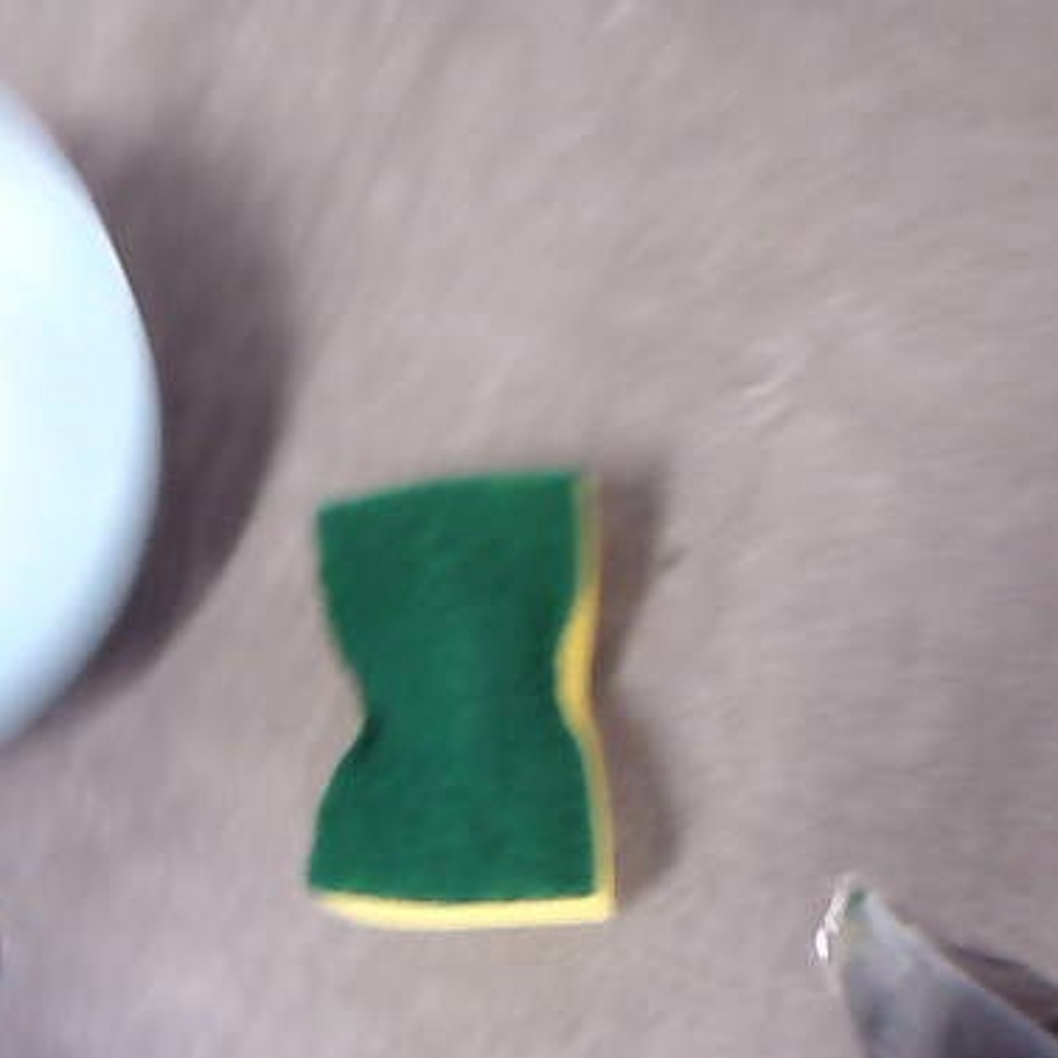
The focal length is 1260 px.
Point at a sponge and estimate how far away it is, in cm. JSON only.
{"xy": [464, 700], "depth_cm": 28.1}
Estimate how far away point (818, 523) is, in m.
0.298
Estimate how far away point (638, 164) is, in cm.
34.2
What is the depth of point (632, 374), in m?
0.325
